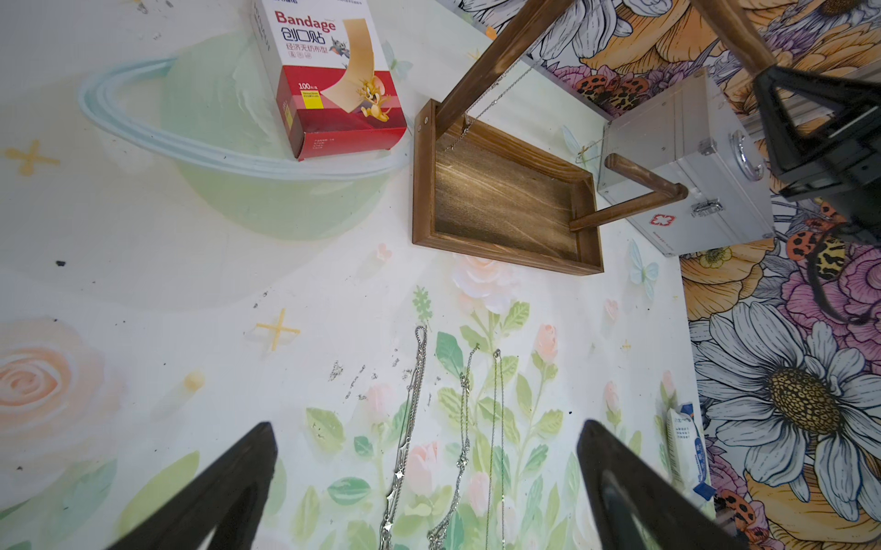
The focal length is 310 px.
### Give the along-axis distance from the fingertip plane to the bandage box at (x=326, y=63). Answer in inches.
10.2 in from the fingertips.

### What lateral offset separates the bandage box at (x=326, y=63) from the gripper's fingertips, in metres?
0.093 m left.

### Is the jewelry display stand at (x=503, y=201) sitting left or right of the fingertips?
Right, that's it.

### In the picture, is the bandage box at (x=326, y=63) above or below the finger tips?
In the picture, the bandage box at (x=326, y=63) is above the finger tips.

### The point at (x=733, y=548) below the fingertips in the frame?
Yes.

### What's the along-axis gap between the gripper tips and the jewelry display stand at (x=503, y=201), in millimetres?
Roughly 352 mm.

